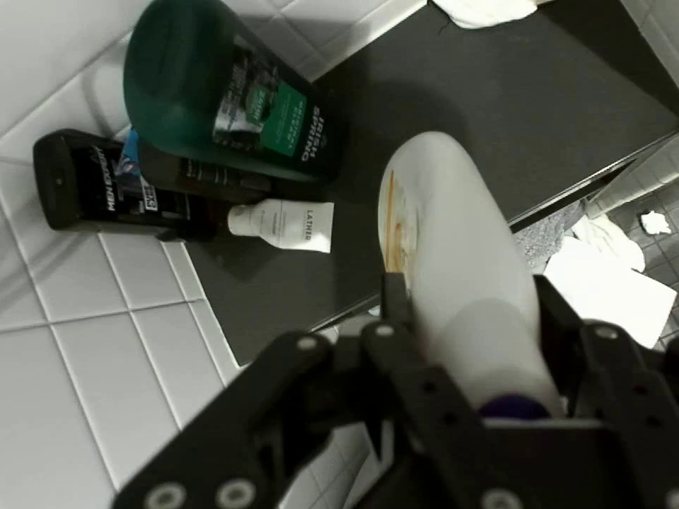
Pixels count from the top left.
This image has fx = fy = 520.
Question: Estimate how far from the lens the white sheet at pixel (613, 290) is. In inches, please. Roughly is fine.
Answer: Its depth is about 48 in.

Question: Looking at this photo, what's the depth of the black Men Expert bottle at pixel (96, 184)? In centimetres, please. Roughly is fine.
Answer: 40 cm from the camera.

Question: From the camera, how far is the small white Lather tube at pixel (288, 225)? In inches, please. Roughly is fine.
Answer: Maybe 20 in.

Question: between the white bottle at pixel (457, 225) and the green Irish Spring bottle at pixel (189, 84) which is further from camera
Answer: That would be the green Irish Spring bottle.

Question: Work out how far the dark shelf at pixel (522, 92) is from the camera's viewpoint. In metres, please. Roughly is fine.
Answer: About 0.43 m from the camera.

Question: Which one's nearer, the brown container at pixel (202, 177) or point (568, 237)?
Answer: The brown container at pixel (202, 177).

